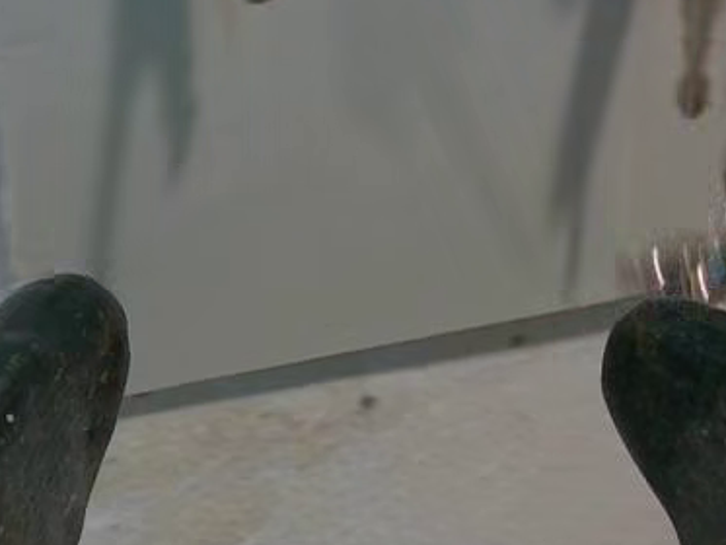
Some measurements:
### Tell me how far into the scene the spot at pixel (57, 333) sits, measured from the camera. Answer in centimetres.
8.1 cm

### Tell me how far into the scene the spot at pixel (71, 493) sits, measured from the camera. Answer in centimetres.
8.3 cm

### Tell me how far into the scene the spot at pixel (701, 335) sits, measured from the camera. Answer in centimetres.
8.9 cm

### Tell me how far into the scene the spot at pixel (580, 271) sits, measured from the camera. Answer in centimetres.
25.5 cm

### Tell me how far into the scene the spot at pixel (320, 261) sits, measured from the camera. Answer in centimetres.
21.2 cm

